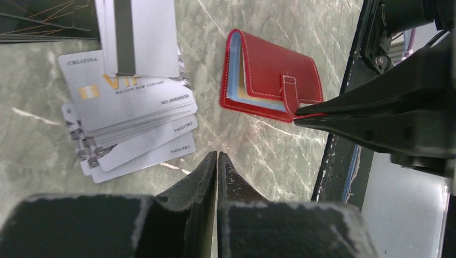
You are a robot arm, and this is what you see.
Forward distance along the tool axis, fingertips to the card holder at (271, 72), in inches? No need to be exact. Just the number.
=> 4
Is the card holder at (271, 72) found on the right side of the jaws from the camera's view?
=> yep
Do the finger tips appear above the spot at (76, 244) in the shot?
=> yep
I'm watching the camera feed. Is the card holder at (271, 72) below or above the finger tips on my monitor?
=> above
